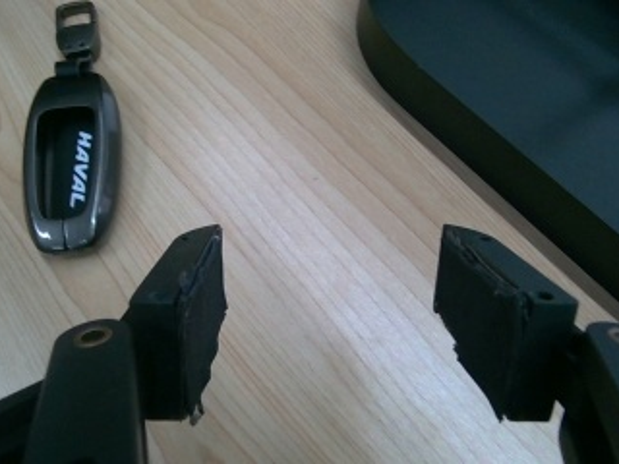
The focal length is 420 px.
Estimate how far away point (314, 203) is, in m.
0.19
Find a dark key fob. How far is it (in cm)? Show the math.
Position in the image: (72, 128)
Edges: (28, 127), (118, 127)
Apparent size = 118 - 28 = 90 px
Real size ≈ 3.9 cm
Distance = focal length · real size / apparent size = 420 · 3.9 / 90 = 18.2 cm
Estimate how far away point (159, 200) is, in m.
0.19
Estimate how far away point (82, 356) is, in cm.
6.1
